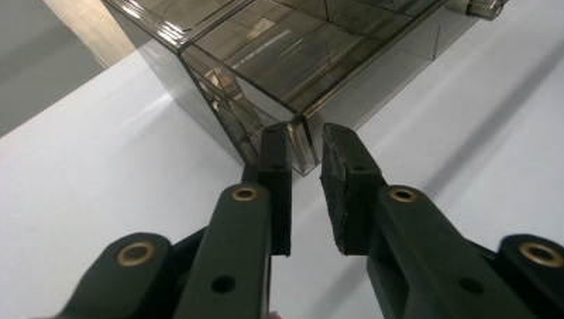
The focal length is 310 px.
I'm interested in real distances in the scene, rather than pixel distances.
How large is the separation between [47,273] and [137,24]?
0.178 m

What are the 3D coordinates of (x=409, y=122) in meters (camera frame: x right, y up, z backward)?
(0.086, 0.025, -0.205)

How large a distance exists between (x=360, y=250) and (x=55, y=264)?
22.2cm

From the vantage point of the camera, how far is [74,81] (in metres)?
1.369

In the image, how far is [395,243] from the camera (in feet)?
0.219

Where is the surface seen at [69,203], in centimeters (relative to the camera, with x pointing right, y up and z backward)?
(-16.8, -3.5, -24.3)

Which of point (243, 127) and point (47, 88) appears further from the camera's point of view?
point (47, 88)

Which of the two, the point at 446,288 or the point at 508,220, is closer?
the point at 446,288

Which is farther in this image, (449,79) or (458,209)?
(449,79)

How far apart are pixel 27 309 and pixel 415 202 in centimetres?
24.7

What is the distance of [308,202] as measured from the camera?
0.191 meters

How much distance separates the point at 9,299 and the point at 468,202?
0.295m

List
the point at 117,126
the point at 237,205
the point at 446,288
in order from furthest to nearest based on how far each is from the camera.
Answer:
the point at 117,126 > the point at 237,205 > the point at 446,288

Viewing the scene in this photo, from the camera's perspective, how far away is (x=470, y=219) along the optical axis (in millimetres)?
161

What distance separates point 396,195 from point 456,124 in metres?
0.147

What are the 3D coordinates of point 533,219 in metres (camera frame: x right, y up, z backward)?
(0.128, -0.031, -0.153)

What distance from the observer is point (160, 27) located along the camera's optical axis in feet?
0.474

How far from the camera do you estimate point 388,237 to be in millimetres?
71

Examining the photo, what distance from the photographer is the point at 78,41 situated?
1335 millimetres

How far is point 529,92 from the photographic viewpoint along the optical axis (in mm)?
194

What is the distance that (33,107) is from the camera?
4.158 ft

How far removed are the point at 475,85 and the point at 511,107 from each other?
2.8 centimetres

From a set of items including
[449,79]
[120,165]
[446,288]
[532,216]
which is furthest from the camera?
[120,165]
